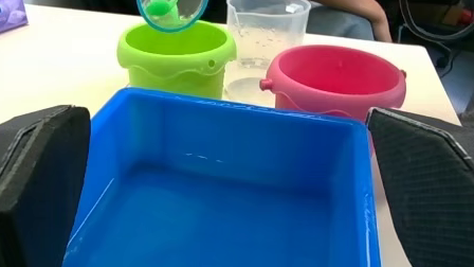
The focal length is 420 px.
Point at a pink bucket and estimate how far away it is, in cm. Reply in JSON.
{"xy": [321, 78], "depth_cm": 39.6}
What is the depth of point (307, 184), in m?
0.33
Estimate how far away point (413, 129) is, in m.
0.08
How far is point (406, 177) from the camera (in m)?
0.08
